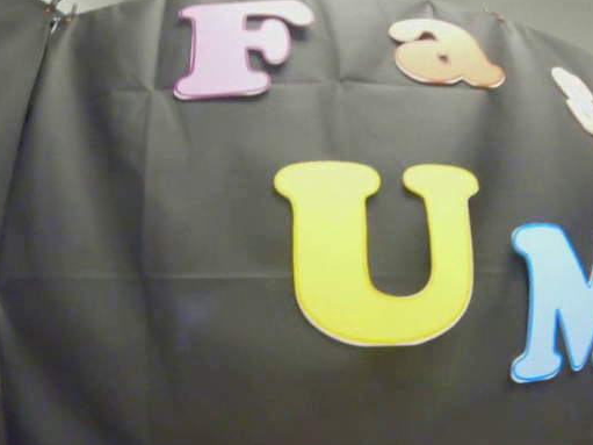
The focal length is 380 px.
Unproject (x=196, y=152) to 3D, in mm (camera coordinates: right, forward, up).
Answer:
(-177, 656, 150)

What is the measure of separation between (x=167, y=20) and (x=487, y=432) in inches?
48.52

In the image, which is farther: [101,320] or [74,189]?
[74,189]

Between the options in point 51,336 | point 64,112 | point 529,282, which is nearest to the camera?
point 51,336

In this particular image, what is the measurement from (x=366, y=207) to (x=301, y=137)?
184mm

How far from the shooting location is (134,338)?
21.55 inches

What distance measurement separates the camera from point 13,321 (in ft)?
1.73

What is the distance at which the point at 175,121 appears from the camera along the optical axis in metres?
0.68

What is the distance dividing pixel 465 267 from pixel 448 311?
0.290 feet

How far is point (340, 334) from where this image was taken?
0.55m

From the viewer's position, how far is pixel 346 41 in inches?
30.02

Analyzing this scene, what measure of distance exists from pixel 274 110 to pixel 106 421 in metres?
0.73

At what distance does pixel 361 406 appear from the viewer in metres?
0.53

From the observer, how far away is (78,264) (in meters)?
0.57

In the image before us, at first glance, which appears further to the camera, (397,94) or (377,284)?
(397,94)

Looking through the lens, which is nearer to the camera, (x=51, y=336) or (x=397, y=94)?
(x=51, y=336)

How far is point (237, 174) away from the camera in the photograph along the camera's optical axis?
0.64 meters

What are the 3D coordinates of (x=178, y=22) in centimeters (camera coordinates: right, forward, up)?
(-25.2, 78.3, 58.9)

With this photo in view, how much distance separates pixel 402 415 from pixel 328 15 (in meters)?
0.97

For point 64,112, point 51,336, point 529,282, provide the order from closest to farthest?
point 51,336 → point 529,282 → point 64,112

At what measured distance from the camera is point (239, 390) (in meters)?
0.53

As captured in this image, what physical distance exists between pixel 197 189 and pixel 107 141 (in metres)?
0.24

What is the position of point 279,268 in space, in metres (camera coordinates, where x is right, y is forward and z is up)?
(-0.027, 0.588, -0.084)
